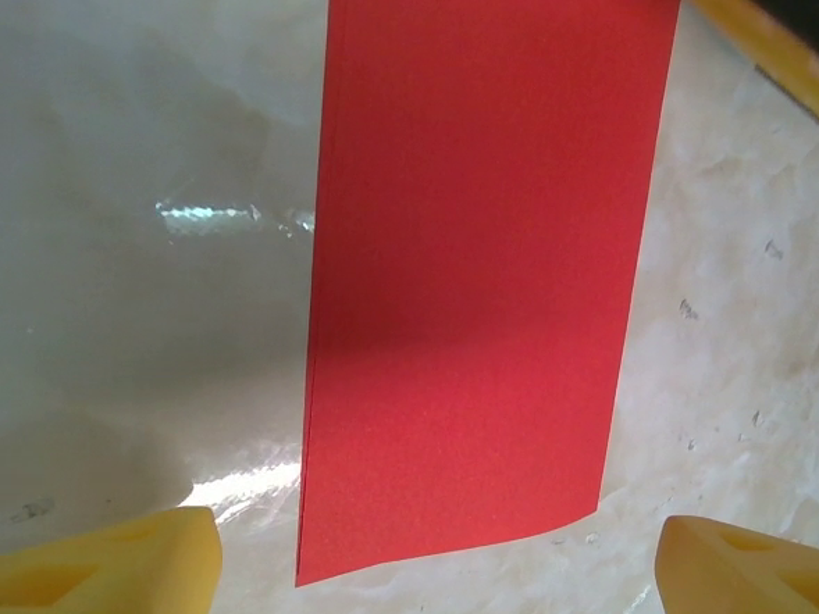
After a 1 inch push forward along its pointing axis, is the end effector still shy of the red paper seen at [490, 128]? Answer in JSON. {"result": true}
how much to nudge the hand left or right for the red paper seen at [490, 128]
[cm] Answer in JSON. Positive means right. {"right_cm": 1.1}
